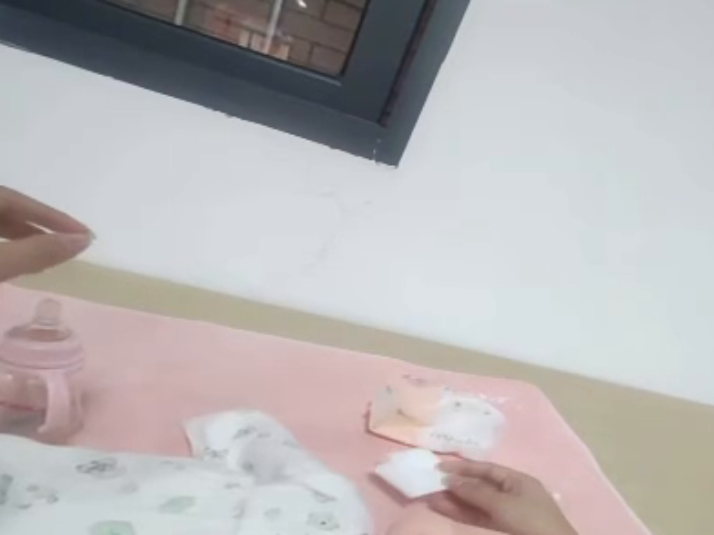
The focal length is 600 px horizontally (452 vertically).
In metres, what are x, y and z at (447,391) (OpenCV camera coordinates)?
(0.088, 0.162, 0.564)

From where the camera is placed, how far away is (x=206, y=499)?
28.6 centimetres

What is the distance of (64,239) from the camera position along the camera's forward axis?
0.311 m

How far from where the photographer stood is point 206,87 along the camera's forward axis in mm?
775

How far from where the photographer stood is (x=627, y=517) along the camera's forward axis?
18.73 inches

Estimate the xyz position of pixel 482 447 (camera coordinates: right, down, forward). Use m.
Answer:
(0.114, 0.221, 0.515)

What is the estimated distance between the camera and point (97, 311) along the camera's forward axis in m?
0.700

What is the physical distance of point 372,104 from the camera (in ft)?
2.533

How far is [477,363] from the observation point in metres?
0.849

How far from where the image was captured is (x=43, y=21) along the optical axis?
770 millimetres

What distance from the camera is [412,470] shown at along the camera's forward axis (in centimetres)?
44.8

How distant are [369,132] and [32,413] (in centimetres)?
54.7

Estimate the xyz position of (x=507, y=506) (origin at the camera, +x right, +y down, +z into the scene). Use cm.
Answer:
(10.4, 22.1, 37.5)
